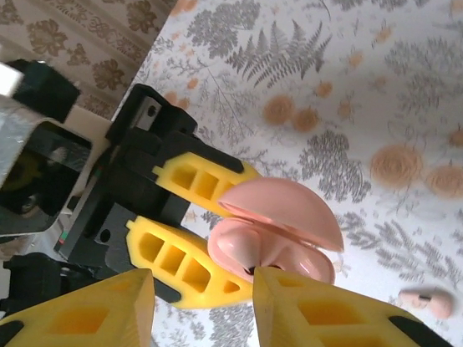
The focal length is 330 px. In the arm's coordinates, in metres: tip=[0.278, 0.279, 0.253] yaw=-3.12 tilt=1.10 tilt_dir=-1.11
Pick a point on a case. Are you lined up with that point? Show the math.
Case: at (302, 265)
Going straight down, the gripper lands at: (397, 311)
Error right in the image: about 0.013 m (as if seen from straight overhead; perspective puts the point's pixel left of the landing spot)
Error up in the image: about 0.009 m
Image right, in the arm's axes = (cos(yaw), sin(yaw)) = (cos(-3.12), sin(-3.12)) = (-1.000, -0.022)
Image up, in the arm's axes = (-sin(yaw), cos(yaw)) = (0.022, -1.000)
Move = error right * image right + error up * image up = 0.013 * (-1.000, -0.022) + 0.009 * (0.022, -1.000) = (-0.013, -0.009) m
New position = tip + move = (0.278, 0.279) + (-0.013, -0.009) = (0.265, 0.270) m
Length of the move = sqrt((-0.013)^2 + (-0.009)^2) = 0.016 m
Lined up (within 0.02 m)? 0.016 < 0.02, so yes
